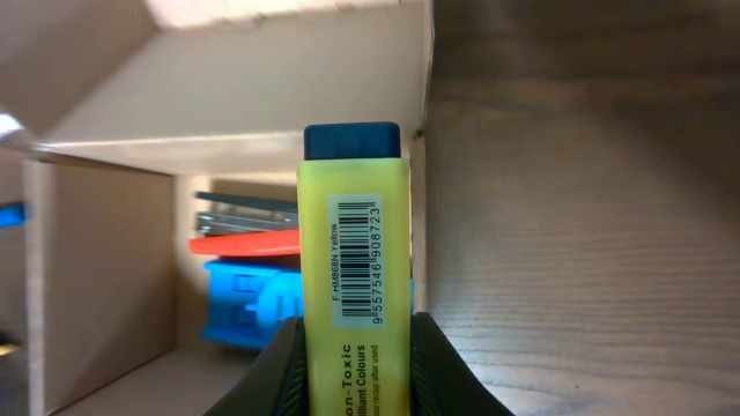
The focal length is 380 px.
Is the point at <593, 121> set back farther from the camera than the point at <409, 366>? yes
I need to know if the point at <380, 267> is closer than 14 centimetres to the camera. yes
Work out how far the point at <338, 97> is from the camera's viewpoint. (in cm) roughly 17.6 centimetres
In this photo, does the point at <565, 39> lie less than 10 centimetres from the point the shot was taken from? no
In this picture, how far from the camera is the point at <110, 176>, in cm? roughly 22.4 centimetres
